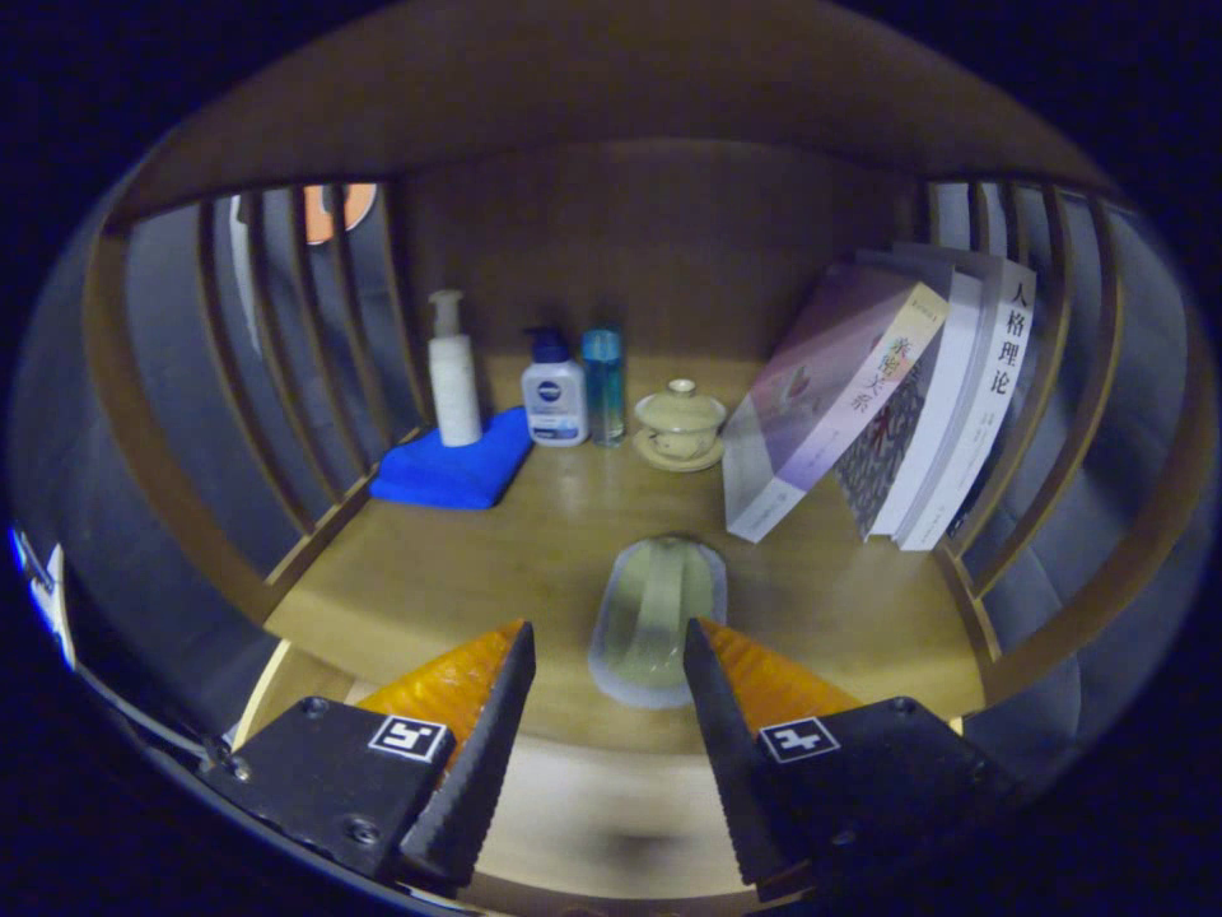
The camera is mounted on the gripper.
If the arm picks up the pump bottle at (555, 398) and sets it down on the books, is its sideways motion in the image rightward? Answer in JSON.
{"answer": "yes"}
To hide the books, which half of the photo should you cover, the right or left? Answer in JSON.
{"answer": "right"}
If the camera were focused on the pump bottle at (555, 398), would switching to the books mean focusing nearer? Answer in JSON.
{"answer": "yes"}
